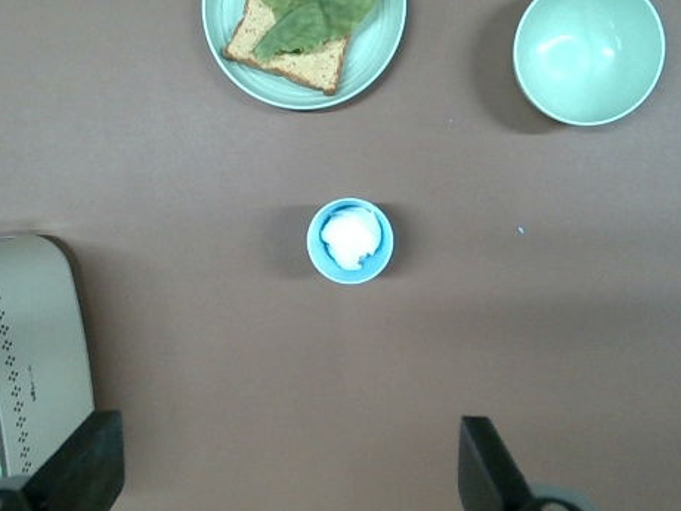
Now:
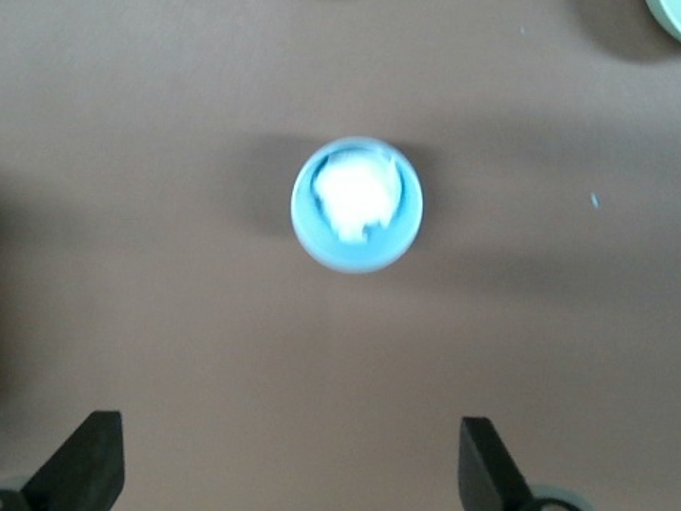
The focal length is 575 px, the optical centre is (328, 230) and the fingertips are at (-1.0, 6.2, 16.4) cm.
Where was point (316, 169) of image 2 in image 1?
[322, 223]
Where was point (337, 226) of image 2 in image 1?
[340, 260]
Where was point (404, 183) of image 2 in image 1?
[381, 226]
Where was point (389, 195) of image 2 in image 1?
[372, 234]
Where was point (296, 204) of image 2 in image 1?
[310, 247]
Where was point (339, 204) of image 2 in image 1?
[339, 244]
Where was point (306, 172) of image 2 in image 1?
[315, 224]
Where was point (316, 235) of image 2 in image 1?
[326, 267]
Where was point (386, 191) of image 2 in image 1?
[370, 232]
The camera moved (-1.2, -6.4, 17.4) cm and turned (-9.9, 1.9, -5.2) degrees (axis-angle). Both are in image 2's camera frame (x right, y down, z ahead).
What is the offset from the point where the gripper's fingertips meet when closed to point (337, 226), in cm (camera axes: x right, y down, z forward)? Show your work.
In image 1: (340, 260)
Lens distortion: small
With the camera's turn undone = (340, 260) rotated by (9.9, -1.9, 5.2) degrees = (323, 161)
Shift in y = 161 - 226 = -65 px
Pixels from centre = 161 - 230 = -69 px
Depth = (focal length * move down - pixels from centre * move ahead) / shift = (575 * (-6.4) - (-69) * 17.4) / (-65) = (-3680 - (-1200.6)) / (-65) = -2479.4 / (-65) = 38.1 cm
Right of the camera = (x - centre x) * depth / focal length = (337 - 328) * 38.1 / 575 = 0.6 cm
Down from the camera = (y - centre y) * depth / focal length = (226 - 230) * 38.1 / 575 = -0.3 cm
Offset = (right, down, depth) - fingertips = (0.6, -0.3, 38.1) - (-1.0, 6.2, 16.4) = (1.6, -6.5, 21.7) cm
If I closed now, would that point be between the fingertips? no
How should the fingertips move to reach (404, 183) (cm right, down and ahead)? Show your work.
In image 1: (381, 226)
Lens distortion: small
With the camera's turn undone = (381, 226) rotated by (9.9, -1.9, 5.2) degrees = (367, 130)
Shift in y = 130 - 183 = -53 px
Pixels from centre = 130 - 230 = -100 px
Depth = (focal length * move down - pixels from centre * move ahead) / shift = (575 * (-6.4) - (-100) * 17.4) / (-53) = (-3680 - (-1740)) / (-53) = -1940 / (-53) = 36.6 cm
Right of the camera = (x - centre x) * depth / focal length = (404 - 328) * 36.6 / 575 = 4.8 cm
Down from the camera = (y - centre y) * depth / focal length = (183 - 230) * 36.6 / 575 = -3.0 cm
Offset = (right, down, depth) - fingertips = (4.8, -3.0, 36.6) - (-1.0, 6.2, 16.4) = (5.8, -9.2, 20.2) cm
If I closed now, would that point be between the fingertips? no
